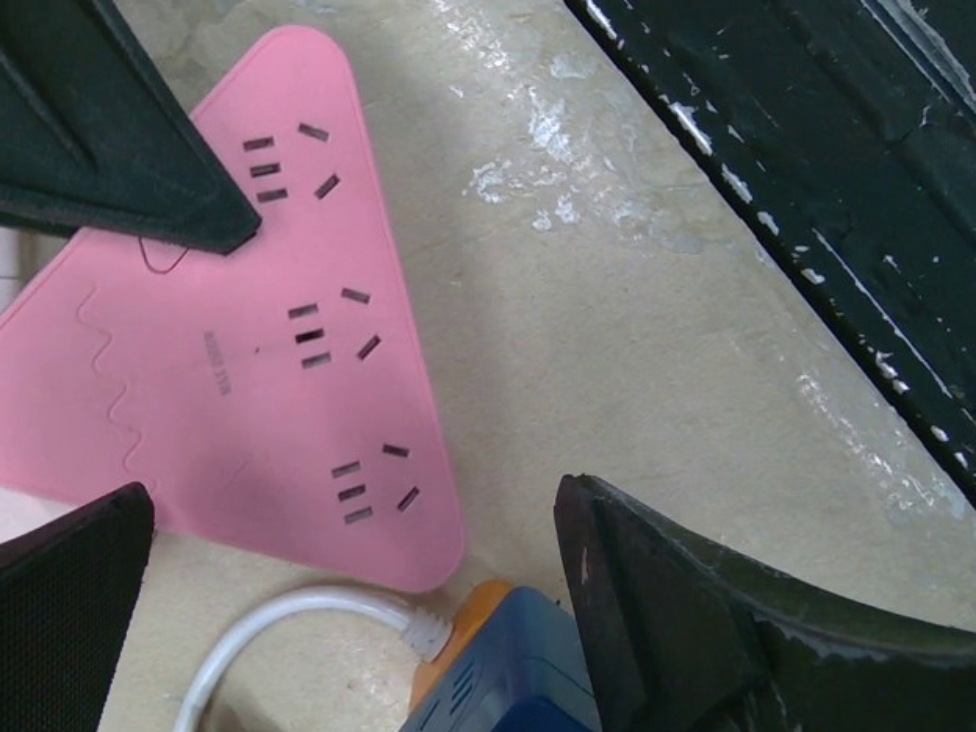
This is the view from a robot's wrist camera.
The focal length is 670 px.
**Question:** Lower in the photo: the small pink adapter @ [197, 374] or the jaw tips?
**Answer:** the jaw tips

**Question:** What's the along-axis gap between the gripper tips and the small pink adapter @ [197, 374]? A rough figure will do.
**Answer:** 1 inch

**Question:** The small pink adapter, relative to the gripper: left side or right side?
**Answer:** left

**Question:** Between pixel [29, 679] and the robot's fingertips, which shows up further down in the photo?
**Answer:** pixel [29, 679]

